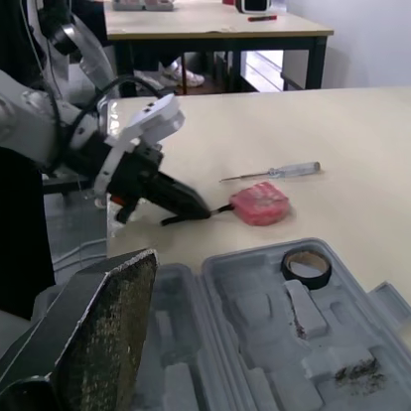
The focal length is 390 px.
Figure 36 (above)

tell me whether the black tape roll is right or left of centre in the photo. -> Right.
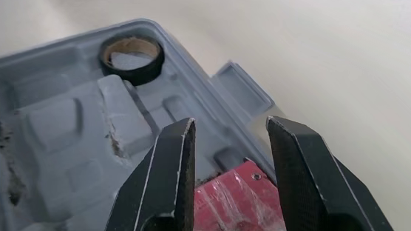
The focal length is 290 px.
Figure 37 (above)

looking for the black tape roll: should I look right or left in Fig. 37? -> Left.
